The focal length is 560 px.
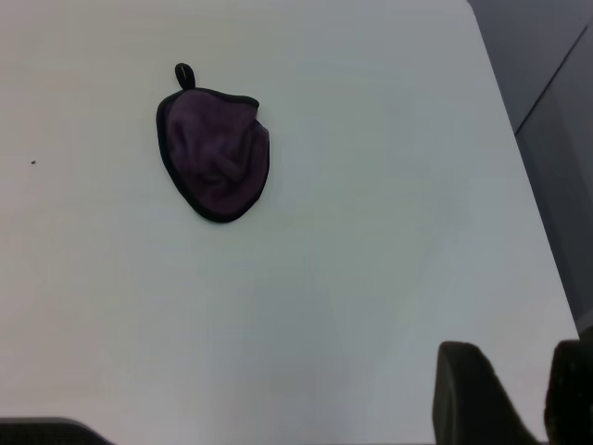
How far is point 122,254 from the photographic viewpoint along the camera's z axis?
1.713 feet

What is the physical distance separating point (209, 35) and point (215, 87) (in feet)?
0.28

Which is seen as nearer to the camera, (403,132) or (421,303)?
(421,303)

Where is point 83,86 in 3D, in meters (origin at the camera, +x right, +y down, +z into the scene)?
(-0.224, -0.152, 0.615)

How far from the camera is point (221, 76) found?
2.128ft

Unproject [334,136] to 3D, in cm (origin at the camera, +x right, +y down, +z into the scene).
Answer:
(4.7, -10.1, 62.6)

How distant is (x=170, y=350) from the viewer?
48.3 cm

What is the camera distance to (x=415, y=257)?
1.841ft

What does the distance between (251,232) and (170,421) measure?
188mm

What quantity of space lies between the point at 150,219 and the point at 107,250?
50 millimetres

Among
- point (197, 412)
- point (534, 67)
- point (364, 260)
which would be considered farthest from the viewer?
point (534, 67)

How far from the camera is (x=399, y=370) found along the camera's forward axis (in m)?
0.50

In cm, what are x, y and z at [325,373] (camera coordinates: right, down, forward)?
(3.0, 12.7, 49.1)

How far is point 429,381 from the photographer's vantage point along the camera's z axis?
0.50 metres

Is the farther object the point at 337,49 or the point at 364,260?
the point at 337,49

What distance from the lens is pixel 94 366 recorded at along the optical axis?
18.47 inches

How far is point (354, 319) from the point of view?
1.703ft

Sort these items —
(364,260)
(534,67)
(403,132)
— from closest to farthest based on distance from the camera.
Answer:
(364,260) < (403,132) < (534,67)

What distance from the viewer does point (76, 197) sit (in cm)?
54.6

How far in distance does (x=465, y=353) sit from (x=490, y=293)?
464 mm

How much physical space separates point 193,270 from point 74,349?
119 millimetres

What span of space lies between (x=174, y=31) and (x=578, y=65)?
0.56m

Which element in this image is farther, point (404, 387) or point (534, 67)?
point (534, 67)
